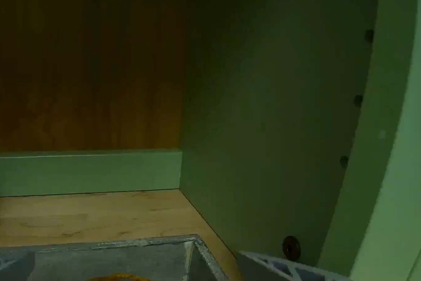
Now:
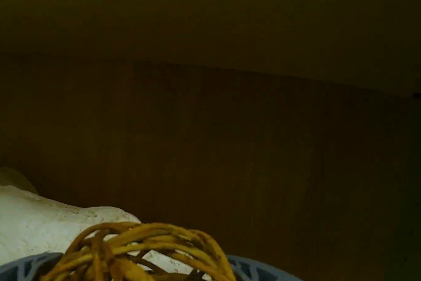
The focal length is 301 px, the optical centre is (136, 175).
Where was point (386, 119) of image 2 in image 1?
out of view
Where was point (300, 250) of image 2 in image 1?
[87, 70]
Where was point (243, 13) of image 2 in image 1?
out of view
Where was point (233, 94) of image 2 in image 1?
out of view
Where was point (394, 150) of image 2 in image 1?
out of view
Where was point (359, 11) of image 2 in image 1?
out of view
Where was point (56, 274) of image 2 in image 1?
on the gripper
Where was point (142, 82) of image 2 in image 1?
out of view
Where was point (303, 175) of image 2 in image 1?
out of view
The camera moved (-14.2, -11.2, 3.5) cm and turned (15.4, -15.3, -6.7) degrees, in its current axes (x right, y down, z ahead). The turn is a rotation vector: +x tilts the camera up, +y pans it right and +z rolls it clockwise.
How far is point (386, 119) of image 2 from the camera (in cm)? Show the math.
Match in image 1: out of view, so can't triangulate
Depth by eye ≈ 30.7 cm
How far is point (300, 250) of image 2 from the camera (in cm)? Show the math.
Match in image 1: (87, 70)
Lens distortion: too large to triangulate
Depth by eye ≈ 33.7 cm
